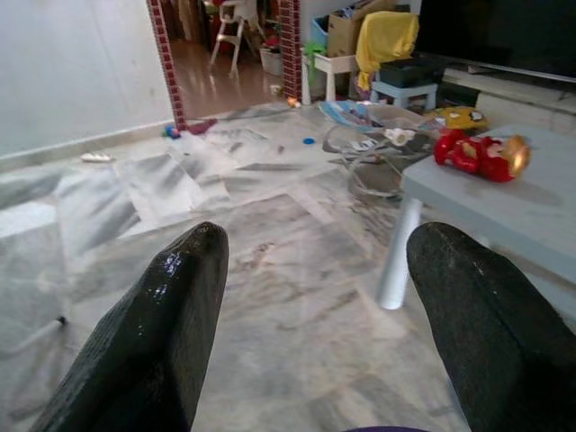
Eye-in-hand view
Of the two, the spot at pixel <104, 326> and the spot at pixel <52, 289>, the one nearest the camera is the spot at pixel <104, 326>.
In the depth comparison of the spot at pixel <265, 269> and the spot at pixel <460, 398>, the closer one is the spot at pixel <460, 398>.
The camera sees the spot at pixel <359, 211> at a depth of 1.5 m.
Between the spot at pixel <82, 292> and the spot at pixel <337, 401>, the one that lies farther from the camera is the spot at pixel <82, 292>.
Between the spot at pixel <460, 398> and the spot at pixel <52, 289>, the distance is 1.4 m.
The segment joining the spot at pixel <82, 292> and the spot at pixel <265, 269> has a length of 0.6 m.
